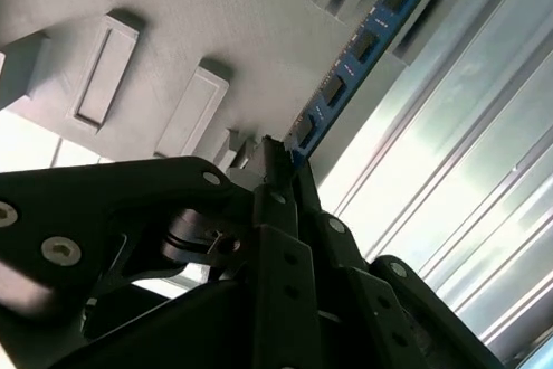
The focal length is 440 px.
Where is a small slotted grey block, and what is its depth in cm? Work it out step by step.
Location: (116, 41)
Opposite edges: (87, 65), (122, 77)
Size in the image = √((122 − 87)² + (77 − 65)²) = 37 px
Actual size ≈ 1.6 cm
Depth = focal length × actual size / size in the image = 440 × 1.6 / 37 = 19.0 cm
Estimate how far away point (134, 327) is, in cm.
7.1
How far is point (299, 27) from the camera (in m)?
0.210
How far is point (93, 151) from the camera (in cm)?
24.4
